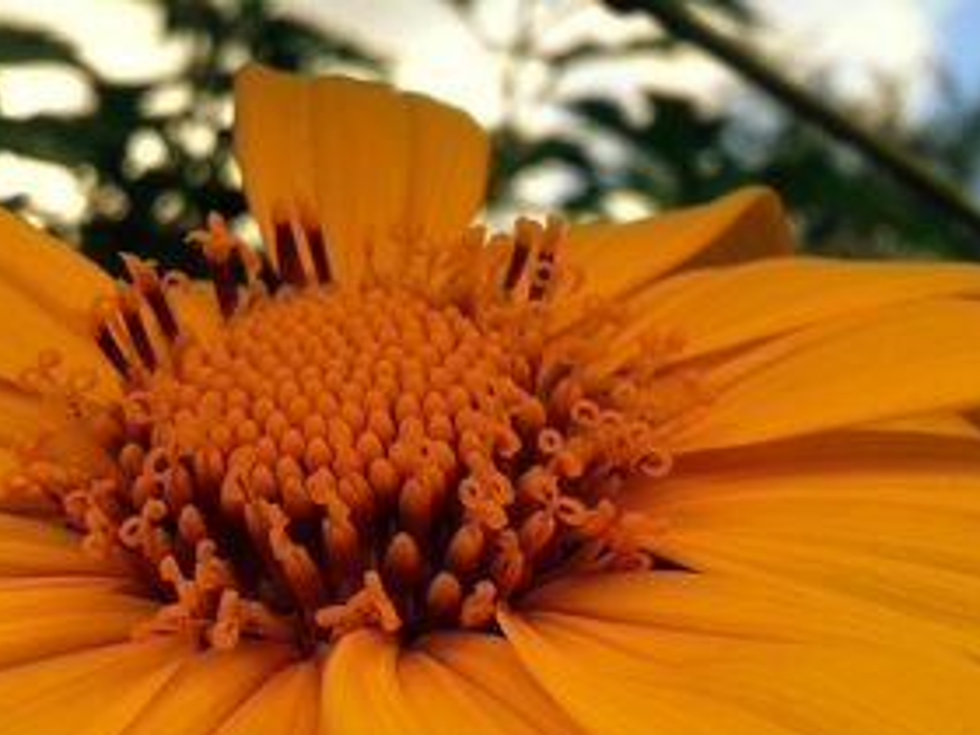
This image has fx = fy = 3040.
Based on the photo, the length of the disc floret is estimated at 0.034 meters.
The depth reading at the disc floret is 0.157 meters.
